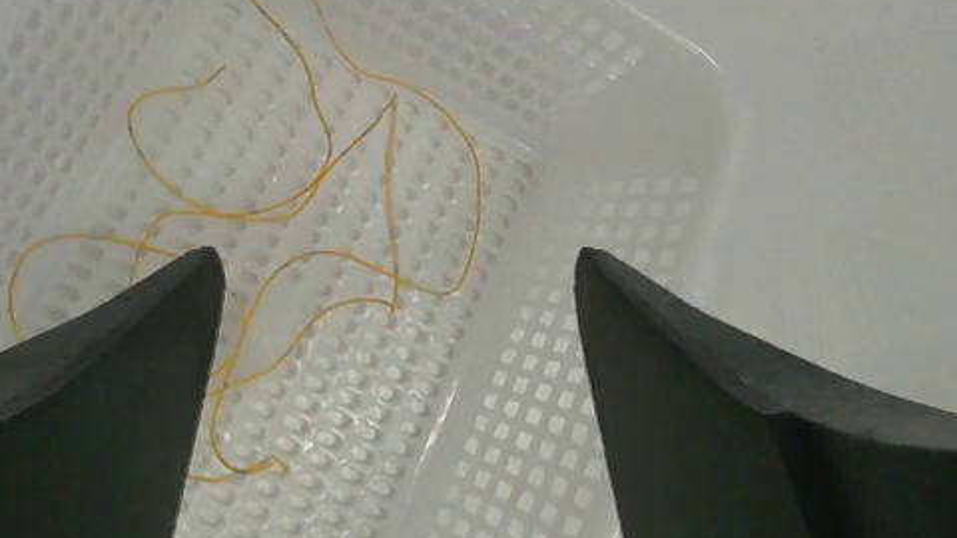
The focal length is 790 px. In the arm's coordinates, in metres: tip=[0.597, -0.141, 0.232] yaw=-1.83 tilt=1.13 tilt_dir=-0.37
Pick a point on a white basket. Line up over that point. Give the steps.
White basket: at (441, 513)
Where the gripper would land: (263, 328)
Gap right in the picture ≈ 0.076 m
Gap up in the picture ≈ -0.077 m
Picture right, in the arm's axes = (cos(yaw), sin(yaw)) = (cos(-1.83), sin(-1.83)) = (-0.256, -0.967)
Picture up, in the arm's axes = (-sin(yaw), cos(yaw)) = (0.967, -0.256)
Move = gap right × picture right + gap up × picture up = 0.076 × (-0.256, -0.967) + (-0.077) × (0.967, -0.256) = (-0.094, -0.054) m
Target = tip + move = (0.597, -0.141) + (-0.094, -0.054) = (0.503, -0.195) m
Length of the move = √((-0.094)² + (-0.054)²) = 0.108 m
Already lined up (within 0.02 m)? 0.108 ≥ 0.02, so no
